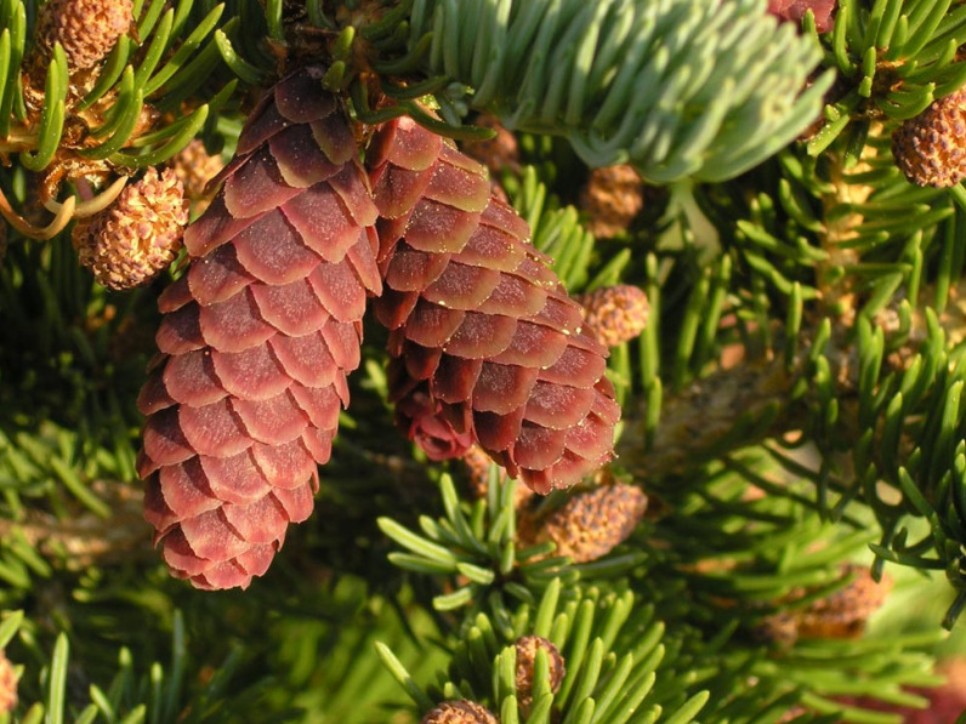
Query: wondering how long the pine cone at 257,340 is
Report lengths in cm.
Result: 4.8 centimeters
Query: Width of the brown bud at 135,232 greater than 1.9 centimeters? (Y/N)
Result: N
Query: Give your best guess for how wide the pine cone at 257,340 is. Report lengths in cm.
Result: 1.8 centimeters
